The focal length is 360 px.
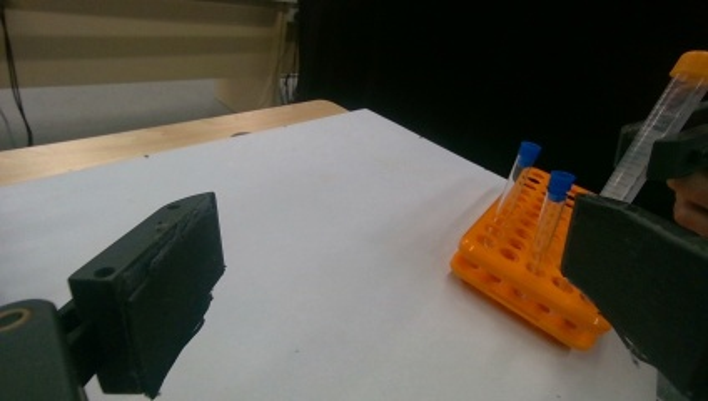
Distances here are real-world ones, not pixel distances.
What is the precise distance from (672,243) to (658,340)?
0.018m

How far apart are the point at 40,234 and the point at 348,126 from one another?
418 mm

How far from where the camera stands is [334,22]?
1.407m

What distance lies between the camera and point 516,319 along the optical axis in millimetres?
311

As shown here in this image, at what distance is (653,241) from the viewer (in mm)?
68

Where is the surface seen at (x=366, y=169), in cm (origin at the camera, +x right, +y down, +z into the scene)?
(1.9, -4.0, 48.2)

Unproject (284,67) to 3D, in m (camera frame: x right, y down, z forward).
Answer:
(-0.350, -0.686, 1.881)

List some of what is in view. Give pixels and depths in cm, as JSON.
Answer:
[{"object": "orange rack", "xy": [521, 259], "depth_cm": 30.2}]

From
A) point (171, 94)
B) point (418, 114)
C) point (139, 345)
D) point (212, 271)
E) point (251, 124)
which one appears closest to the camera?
point (139, 345)

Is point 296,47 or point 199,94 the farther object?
point 199,94

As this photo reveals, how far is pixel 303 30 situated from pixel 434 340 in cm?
141.7

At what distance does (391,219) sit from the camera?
398 millimetres

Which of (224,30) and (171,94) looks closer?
(224,30)

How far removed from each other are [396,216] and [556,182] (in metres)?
0.177

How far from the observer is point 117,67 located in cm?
136.4

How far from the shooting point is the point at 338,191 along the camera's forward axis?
423 millimetres

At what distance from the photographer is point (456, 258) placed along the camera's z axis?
327mm

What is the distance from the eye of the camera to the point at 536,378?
0.266 metres
